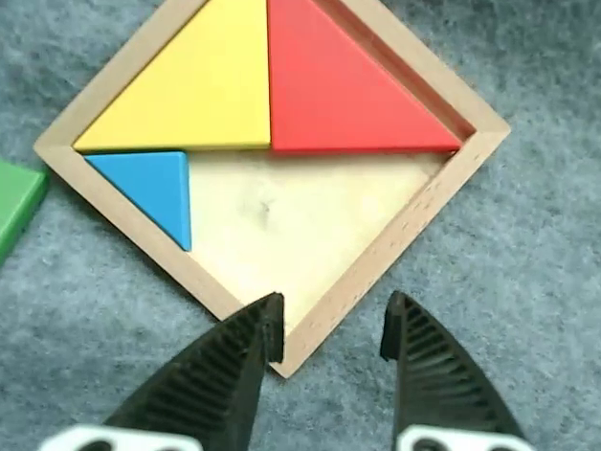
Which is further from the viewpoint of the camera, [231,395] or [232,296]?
[232,296]

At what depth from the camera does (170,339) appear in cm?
15.7

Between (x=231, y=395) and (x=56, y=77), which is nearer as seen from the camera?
(x=231, y=395)

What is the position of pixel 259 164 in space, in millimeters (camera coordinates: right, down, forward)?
(-15, -23, 161)

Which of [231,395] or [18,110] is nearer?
[231,395]

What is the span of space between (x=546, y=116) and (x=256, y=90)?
0.113 metres

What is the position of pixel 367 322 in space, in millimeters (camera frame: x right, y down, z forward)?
(25, 36, 162)

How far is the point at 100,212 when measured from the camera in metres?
0.151

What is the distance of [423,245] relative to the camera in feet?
0.536

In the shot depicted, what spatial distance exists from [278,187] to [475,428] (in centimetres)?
10.6

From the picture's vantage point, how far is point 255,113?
0.153 m

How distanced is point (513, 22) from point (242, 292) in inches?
5.83

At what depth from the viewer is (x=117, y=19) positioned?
16.1 cm

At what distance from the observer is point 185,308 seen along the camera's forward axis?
0.158 meters

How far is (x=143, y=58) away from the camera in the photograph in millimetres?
153

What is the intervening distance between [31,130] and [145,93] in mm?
46

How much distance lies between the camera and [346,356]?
0.161 metres

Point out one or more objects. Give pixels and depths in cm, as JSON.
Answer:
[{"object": "tray", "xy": [407, 235], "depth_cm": 15.6}, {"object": "yellow triangle", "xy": [201, 85], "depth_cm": 15.3}]
